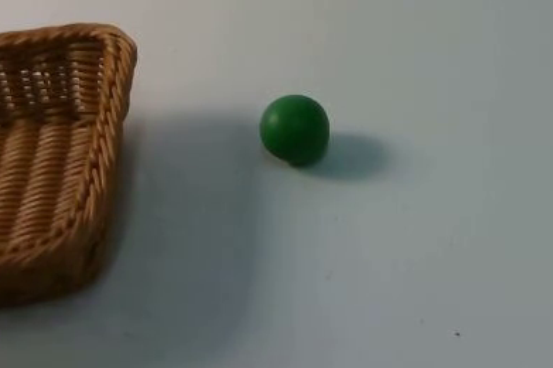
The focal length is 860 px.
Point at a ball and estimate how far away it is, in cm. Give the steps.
Location: (294, 129)
Endpoints: (259, 131), (330, 131)
Span in pixels = 330 − 259 = 71 px
True span ≈ 4.4 cm
Depth = focal length × true span ÷ span in pixels = 860 × 4.4 ÷ 71 = 53.3 cm
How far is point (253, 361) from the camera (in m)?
0.462
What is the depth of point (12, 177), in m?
0.548
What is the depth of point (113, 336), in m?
0.481
